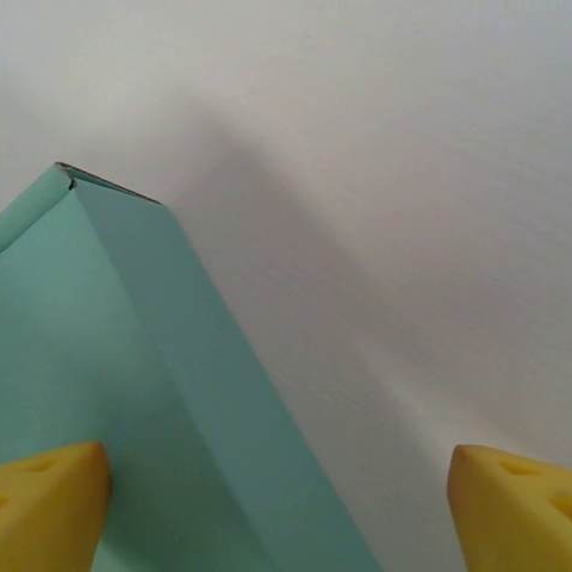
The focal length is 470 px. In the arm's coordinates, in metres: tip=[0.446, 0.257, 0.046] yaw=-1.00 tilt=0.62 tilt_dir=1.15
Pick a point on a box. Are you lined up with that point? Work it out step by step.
Box: at (76, 381)
Going straight down, the gripper lands at: (325, 428)
Gap right in the image ~ -0.037 m
Gap up in the image ~ 0.017 m
Image right, in the arm's axes = (cos(yaw), sin(yaw)) = (cos(-1.00), sin(-1.00)) = (0.540, -0.841)
Image up, in the arm's axes = (-sin(yaw), cos(yaw)) = (0.841, 0.540)
Move = gap right * image right + gap up * image up = -0.037 * (0.540, -0.841) + 0.017 * (0.841, 0.540) = (-0.006, 0.040) m
Target = tip + move = (0.446, 0.257) + (-0.006, 0.040) = (0.440, 0.297) m
Distance to move = sqrt((-0.006)**2 + 0.040**2) = 0.040 m
Lined up (within 0.02 m)? 0.040 >= 0.02, so no
